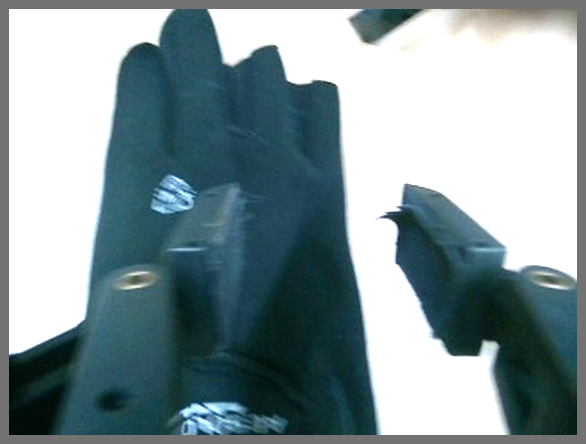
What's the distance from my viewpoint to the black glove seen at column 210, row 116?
17.9 centimeters
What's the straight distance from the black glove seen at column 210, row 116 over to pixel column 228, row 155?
2.2 centimeters
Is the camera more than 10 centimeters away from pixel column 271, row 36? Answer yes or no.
Yes
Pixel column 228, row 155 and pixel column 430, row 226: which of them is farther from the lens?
Pixel column 228, row 155
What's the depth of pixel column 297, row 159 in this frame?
17.9 centimeters
